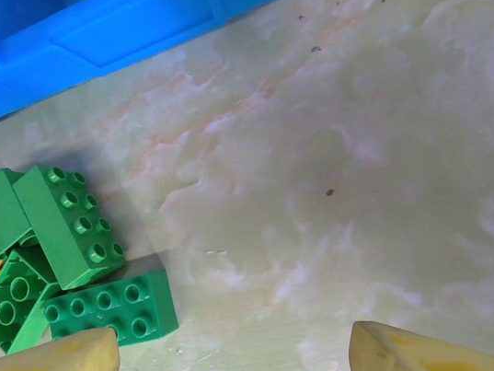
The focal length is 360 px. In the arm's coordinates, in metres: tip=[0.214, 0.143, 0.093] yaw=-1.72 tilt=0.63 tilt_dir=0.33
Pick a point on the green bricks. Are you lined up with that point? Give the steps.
Green bricks: at (68, 225)
Where the gripper would land if lowered vertically: (289, 296)
Error right in the image ≈ -0.101 m
Error up in the image ≈ 0.036 m
Image right, in the arm's axes = (cos(yaw), sin(yaw)) = (cos(-1.72), sin(-1.72)) = (-0.149, -0.989)
Image up, in the arm's axes = (-sin(yaw), cos(yaw)) = (0.989, -0.149)
Move = error right × image right + error up × image up = -0.101 × (-0.149, -0.989) + 0.036 × (0.989, -0.149) = (0.051, 0.095) m
Goal = tip + move = (0.214, 0.143) + (0.051, 0.095) = (0.265, 0.238) m
Length of the move = √(0.051² + 0.095²) = 0.108 m
Lined up (within 0.02 m)? 0.108 ≥ 0.02, so no
